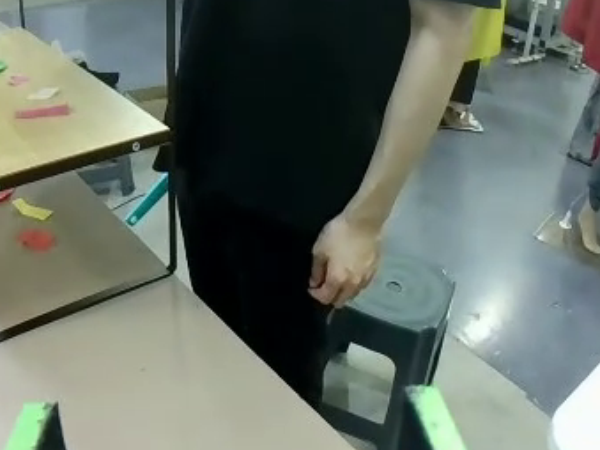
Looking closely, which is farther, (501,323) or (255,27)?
(501,323)

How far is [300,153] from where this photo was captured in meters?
0.71

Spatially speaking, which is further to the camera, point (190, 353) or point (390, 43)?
point (390, 43)

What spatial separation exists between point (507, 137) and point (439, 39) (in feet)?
9.19

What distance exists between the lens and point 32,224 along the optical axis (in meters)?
0.69

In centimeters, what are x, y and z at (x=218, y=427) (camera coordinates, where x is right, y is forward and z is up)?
(-6.2, 48.5, -16.1)

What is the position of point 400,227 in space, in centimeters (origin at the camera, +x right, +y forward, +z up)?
(37.8, 236.4, -1.0)

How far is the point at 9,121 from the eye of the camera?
543 millimetres

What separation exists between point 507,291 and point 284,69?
5.398 ft

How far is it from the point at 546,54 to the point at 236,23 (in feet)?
15.51

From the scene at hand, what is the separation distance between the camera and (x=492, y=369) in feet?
5.81

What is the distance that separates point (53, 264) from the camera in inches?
24.67

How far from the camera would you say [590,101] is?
9.628 ft

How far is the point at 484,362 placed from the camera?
179.9cm

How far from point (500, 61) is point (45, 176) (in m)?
4.42

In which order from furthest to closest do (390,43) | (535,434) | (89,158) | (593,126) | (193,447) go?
(593,126), (535,434), (390,43), (89,158), (193,447)

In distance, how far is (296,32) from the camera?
636 mm

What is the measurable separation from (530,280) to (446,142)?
1086 mm

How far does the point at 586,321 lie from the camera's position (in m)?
1.99

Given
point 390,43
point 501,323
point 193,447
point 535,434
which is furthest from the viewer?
point 501,323

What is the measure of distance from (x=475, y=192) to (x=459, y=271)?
614 mm

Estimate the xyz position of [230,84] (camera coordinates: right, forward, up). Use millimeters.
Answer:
(-76, 708, 160)

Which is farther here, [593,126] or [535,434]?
[593,126]
